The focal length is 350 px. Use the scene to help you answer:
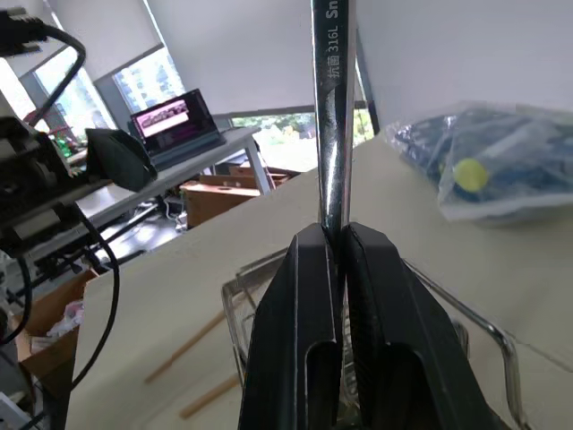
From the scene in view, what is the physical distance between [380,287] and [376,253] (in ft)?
0.036

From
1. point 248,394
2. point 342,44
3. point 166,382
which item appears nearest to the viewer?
point 248,394

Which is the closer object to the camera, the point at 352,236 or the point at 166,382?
the point at 352,236

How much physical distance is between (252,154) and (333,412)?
1.275 metres

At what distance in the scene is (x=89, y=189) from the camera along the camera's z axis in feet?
0.695

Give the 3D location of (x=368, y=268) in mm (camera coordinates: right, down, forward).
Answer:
(18, 11, 72)

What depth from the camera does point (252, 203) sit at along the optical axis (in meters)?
0.694

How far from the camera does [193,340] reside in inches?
16.13

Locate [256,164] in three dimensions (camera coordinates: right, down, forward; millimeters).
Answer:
(-96, -192, 1323)

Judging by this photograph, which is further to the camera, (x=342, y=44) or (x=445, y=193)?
(x=445, y=193)

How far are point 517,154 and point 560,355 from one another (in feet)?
0.749

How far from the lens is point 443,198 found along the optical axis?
43.4 cm

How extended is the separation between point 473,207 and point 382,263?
1.235 ft

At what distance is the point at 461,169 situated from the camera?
1.364 feet

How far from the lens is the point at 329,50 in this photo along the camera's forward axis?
8.8 cm

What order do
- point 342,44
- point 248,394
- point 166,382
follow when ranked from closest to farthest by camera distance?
1. point 248,394
2. point 342,44
3. point 166,382

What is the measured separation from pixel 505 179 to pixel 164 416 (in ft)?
1.407

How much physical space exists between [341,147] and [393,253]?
0.032 meters

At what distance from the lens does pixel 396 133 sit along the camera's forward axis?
1.962 ft

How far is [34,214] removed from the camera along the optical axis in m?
0.195

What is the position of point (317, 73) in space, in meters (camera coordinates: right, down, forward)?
(0.009, -0.037, 0.090)

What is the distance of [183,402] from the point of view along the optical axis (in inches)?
13.55
